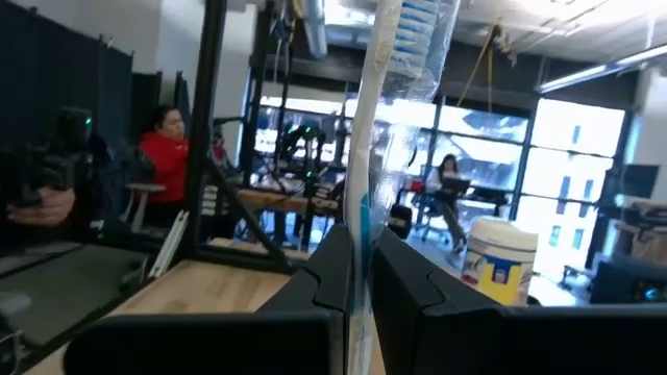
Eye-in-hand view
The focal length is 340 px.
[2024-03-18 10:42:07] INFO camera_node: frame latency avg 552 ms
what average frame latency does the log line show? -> 552 ms
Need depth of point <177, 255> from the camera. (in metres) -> 0.73
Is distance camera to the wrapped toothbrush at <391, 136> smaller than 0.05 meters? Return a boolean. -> False
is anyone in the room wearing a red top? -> yes, someone on the left
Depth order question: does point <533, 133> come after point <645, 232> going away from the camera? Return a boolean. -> True
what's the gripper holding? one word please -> toothbrush
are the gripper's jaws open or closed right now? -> closed on an object
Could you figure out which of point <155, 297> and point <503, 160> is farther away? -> point <503, 160>
